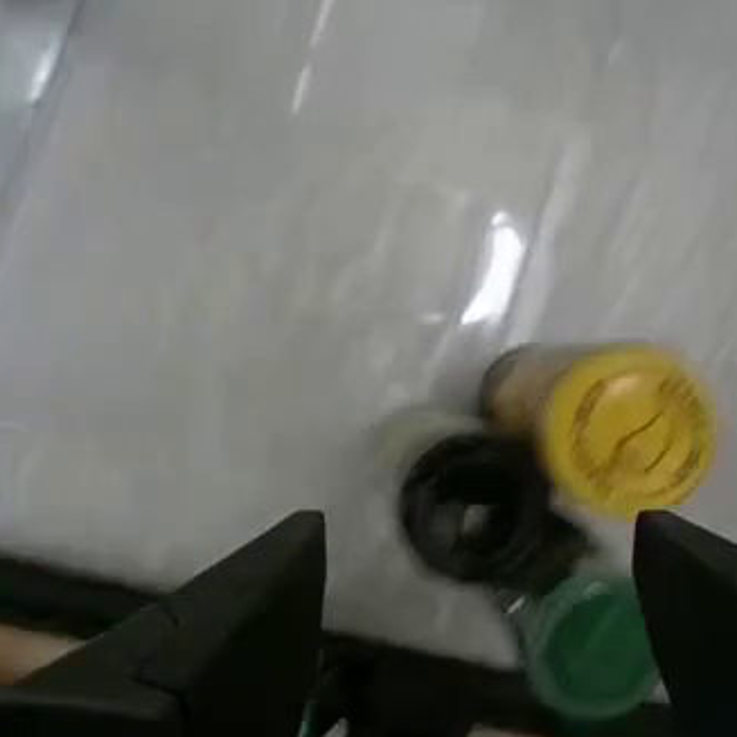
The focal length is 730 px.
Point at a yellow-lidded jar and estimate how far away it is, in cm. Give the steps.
Pixel: (607, 402)
Opposite edges: (598, 345), (598, 508)
Size in pixels = 508 - 345 = 163 px
True size ≈ 4.6 cm
Depth = focal length * true size / size in pixels = 730 * 4.6 / 163 = 20.6 cm
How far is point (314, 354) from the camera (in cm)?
29.9
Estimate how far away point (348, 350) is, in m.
0.301
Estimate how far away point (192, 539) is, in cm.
30.1
